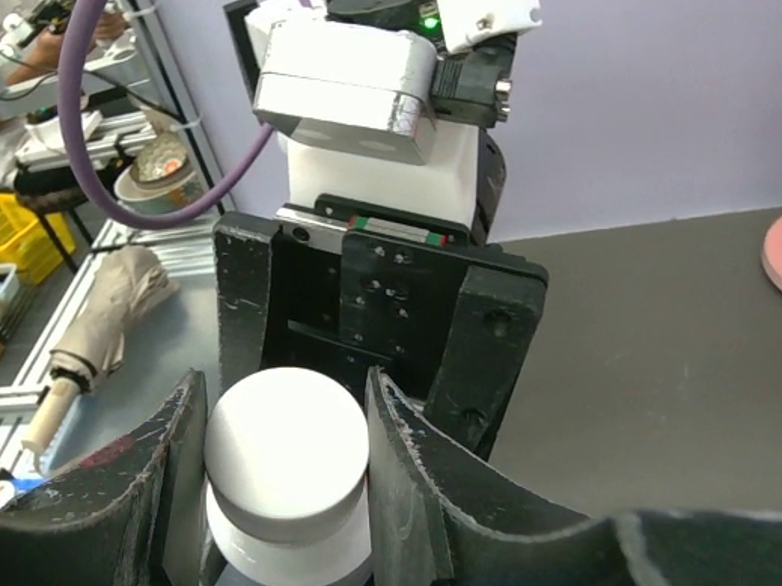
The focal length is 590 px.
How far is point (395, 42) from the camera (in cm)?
13.4
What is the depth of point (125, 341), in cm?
81.7
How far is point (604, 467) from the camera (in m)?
0.525
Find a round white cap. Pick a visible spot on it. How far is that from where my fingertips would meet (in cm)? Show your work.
Where the fingertips would meet: pixel (293, 386), depth ≈ 14.9 cm
Round white cap: pixel (287, 437), depth ≈ 13.6 cm
Forward = object depth - fingertip depth = 13.6 - 14.9 = -1.3 cm
Right of the fingertips ≈ -0.1 cm
Down from the fingertips ≈ 1.0 cm
Straight-line distance = sqrt(forward^2 + right^2 + down^2) = sqrt((-1.3)^2 + (-0.1)^2 + 1.0^2) = 1.6 cm
